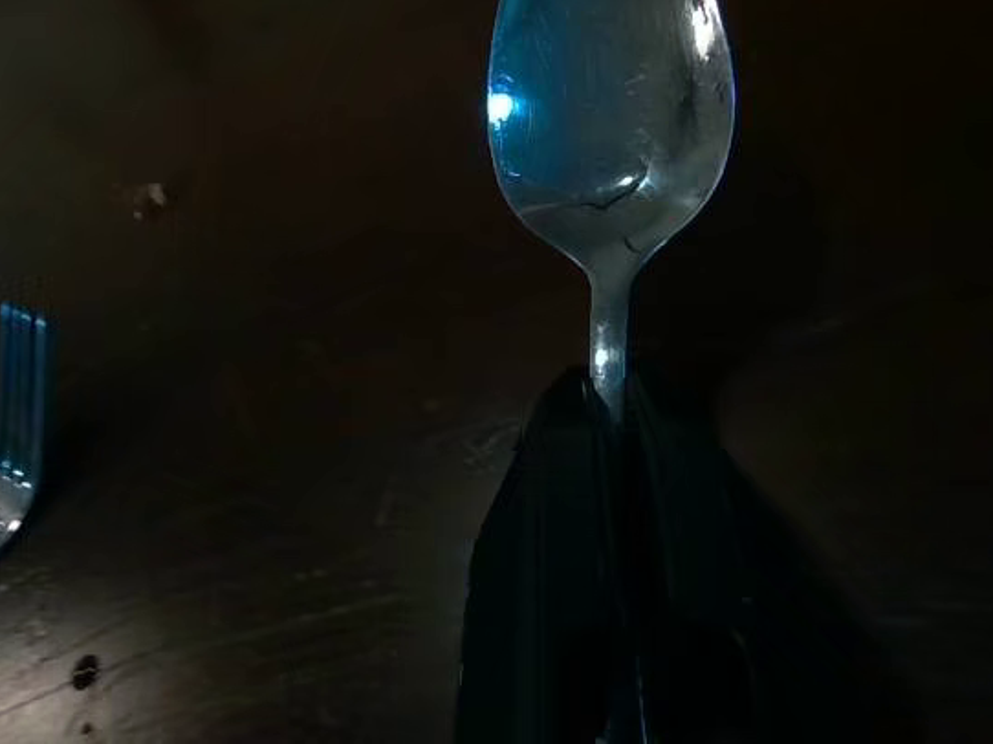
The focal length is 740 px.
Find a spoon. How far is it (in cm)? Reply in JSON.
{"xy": [609, 103], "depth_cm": 11.5}
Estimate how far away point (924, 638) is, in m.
0.091
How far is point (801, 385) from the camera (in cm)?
10.9
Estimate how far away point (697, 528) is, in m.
0.074
